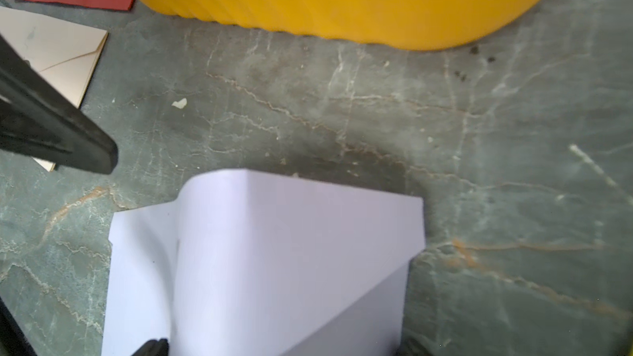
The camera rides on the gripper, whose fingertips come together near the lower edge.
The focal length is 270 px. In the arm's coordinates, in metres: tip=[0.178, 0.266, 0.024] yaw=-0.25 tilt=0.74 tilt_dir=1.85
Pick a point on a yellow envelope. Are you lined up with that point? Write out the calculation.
Yellow envelope: pixel (60, 46)
Where the gripper would land if it went straight down: (304, 336)
Error right in the picture ≈ -0.219 m
Error up in the picture ≈ 0.190 m
Picture right, in the arm's axes = (cos(yaw), sin(yaw)) = (cos(-0.25), sin(-0.25)) = (0.969, -0.247)
Picture up, in the arm's axes = (-sin(yaw), cos(yaw)) = (0.247, 0.969)
Move = error right × picture right + error up × picture up = -0.219 × (0.969, -0.247) + 0.190 × (0.247, 0.969) = (-0.165, 0.238) m
Target = tip + move = (0.178, 0.266) + (-0.165, 0.238) = (0.013, 0.504) m
Distance to move = √((-0.165)² + 0.238²) = 0.290 m
Lined up (within 0.02 m)? 0.290 ≥ 0.02, so no
